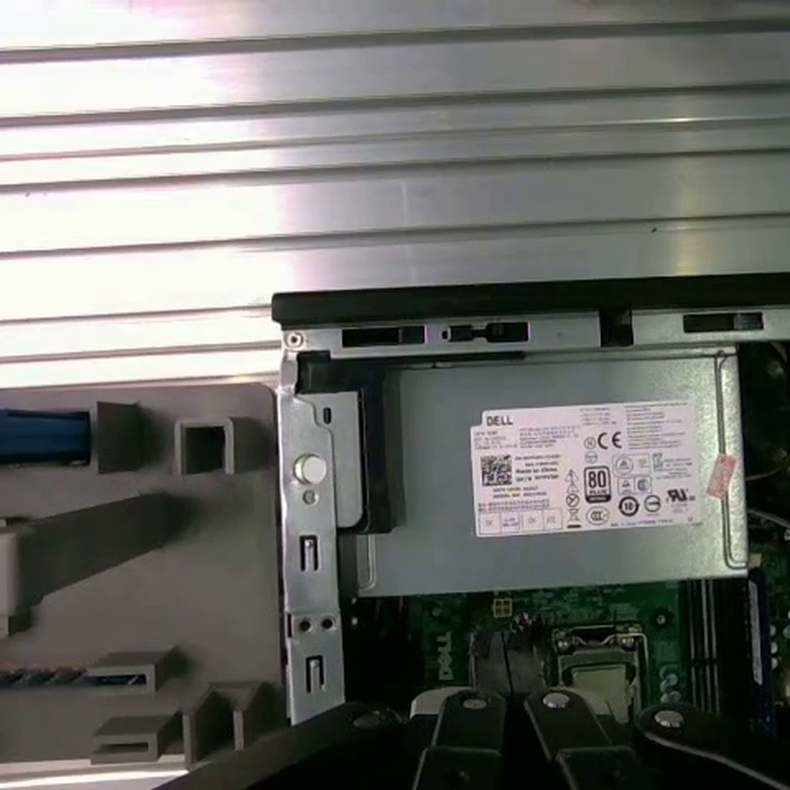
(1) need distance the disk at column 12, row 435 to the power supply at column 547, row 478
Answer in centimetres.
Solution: 23 cm
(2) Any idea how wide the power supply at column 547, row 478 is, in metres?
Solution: 0.08 m
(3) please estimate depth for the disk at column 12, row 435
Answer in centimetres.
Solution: 28 cm
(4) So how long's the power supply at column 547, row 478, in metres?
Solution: 0.11 m
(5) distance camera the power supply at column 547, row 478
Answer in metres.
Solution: 0.22 m
